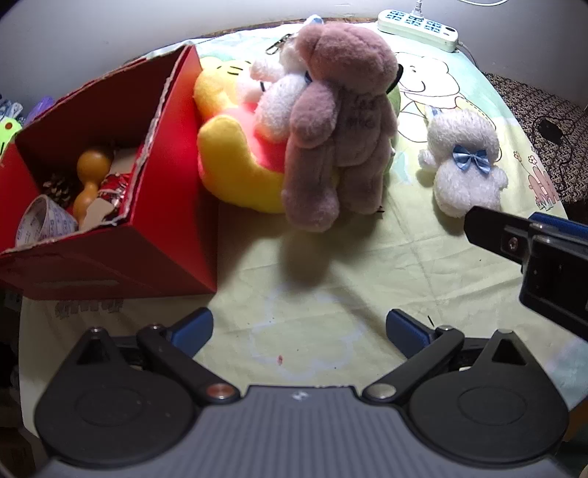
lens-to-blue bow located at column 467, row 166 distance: 219 millimetres
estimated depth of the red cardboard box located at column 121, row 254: 133 millimetres
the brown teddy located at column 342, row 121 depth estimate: 166 millimetres
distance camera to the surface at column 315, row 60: 150 millimetres
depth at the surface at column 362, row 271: 226 millimetres
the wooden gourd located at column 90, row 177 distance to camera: 239 millimetres
